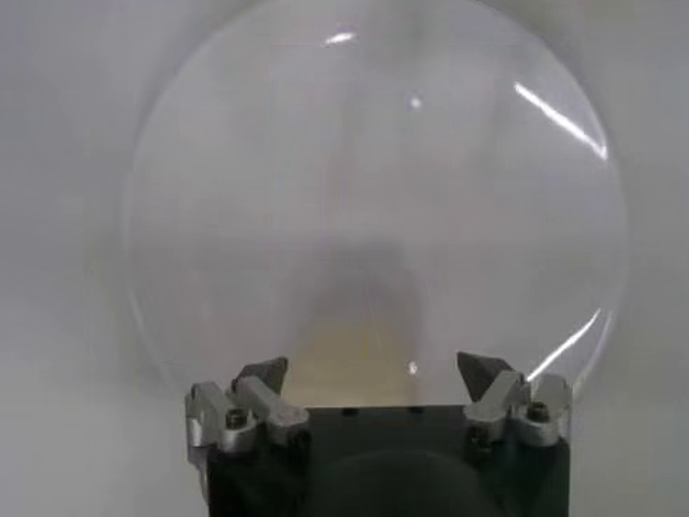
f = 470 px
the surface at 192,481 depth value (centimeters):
30
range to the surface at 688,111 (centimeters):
32
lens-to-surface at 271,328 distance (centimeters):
30
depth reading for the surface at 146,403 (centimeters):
30
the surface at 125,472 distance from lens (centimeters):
30
